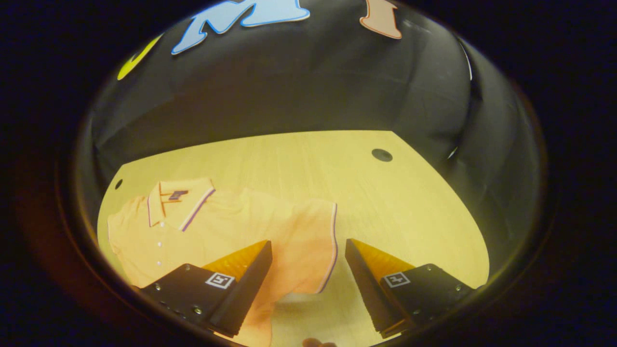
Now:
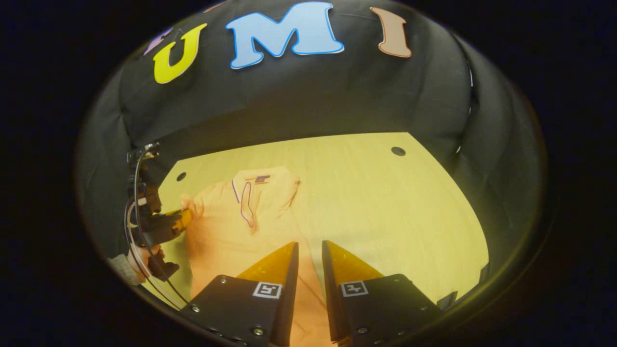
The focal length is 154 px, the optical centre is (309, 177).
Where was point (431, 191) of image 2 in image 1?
[433, 219]
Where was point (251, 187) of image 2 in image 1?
[157, 210]
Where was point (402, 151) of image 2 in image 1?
[387, 155]
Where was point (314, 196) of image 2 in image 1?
[232, 234]
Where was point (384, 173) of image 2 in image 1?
[360, 192]
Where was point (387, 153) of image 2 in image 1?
[367, 157]
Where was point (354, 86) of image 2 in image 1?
[319, 64]
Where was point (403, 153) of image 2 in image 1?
[388, 158]
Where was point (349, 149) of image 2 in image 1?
[306, 152]
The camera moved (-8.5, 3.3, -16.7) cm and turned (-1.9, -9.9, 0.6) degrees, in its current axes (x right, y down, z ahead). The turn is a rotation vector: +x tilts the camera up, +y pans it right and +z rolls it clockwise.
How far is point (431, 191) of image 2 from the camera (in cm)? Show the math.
In image 1: (433, 219)
Lens distortion: too large to triangulate
Estimated depth: about 33.0 cm
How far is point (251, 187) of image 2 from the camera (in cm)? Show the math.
In image 1: (157, 210)
Lens distortion: too large to triangulate
Estimated depth: about 37.5 cm
